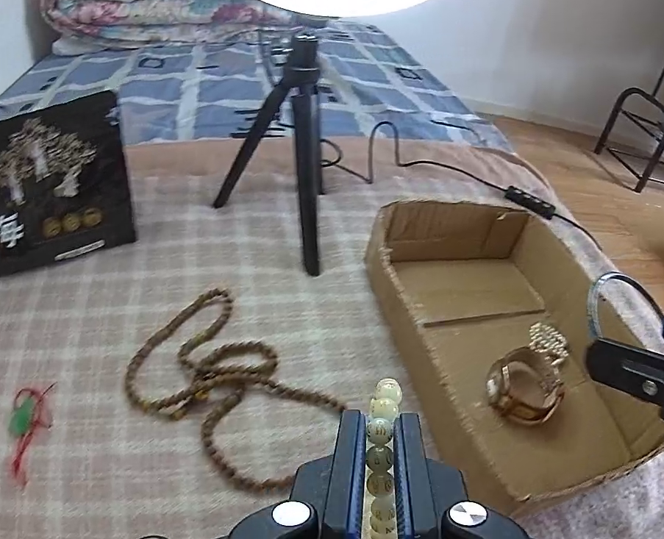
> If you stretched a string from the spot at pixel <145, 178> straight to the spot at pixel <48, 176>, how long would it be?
16.1 centimetres
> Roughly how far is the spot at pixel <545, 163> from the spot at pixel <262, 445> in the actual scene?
160.5 centimetres
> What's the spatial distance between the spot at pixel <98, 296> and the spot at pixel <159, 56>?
77.8 centimetres
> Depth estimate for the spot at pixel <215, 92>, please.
74.7 centimetres
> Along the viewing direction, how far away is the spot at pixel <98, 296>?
34.3 centimetres
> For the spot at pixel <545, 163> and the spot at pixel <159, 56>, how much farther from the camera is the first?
63.7 centimetres
